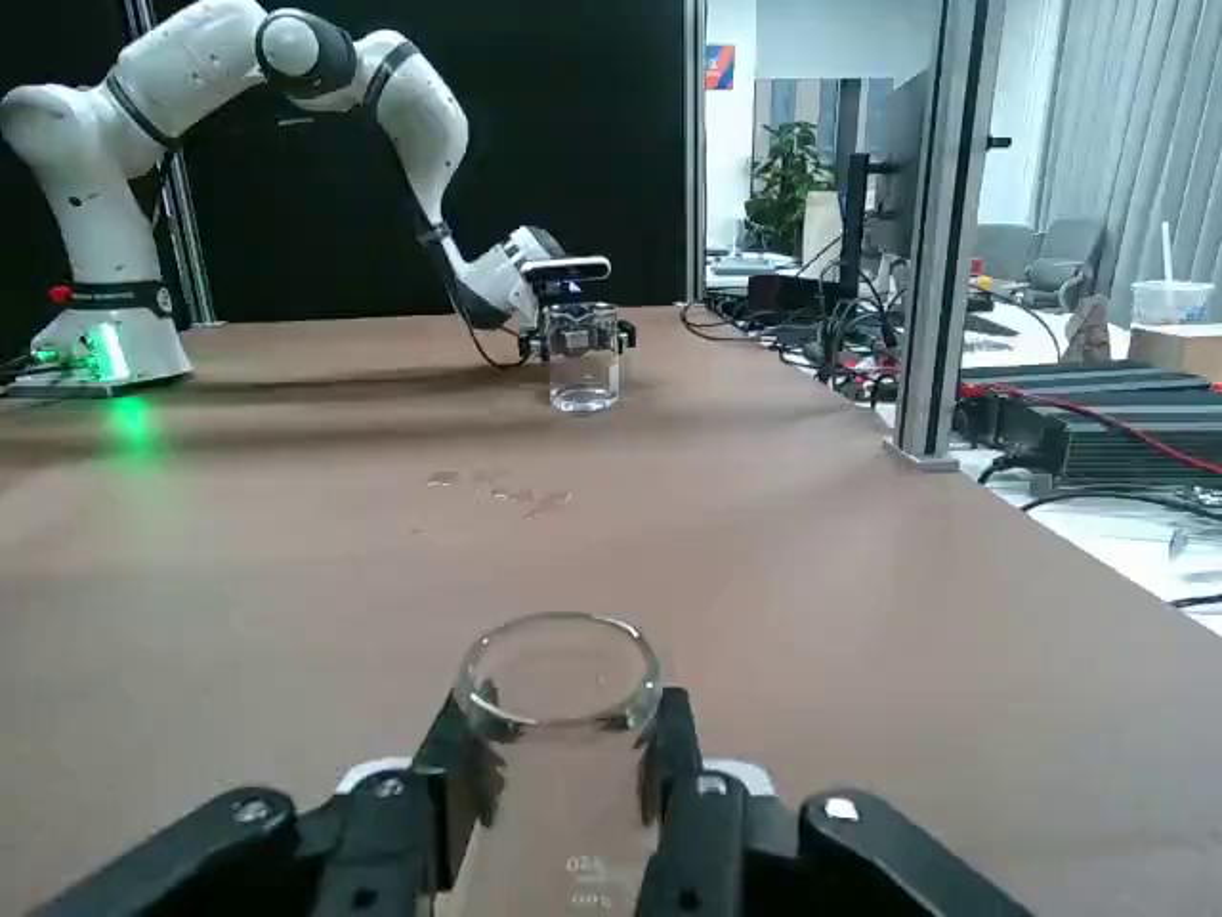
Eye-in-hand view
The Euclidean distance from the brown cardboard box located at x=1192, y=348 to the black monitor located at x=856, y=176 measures 84.6 centimetres.
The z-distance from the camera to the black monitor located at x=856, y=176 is 150.4 centimetres.
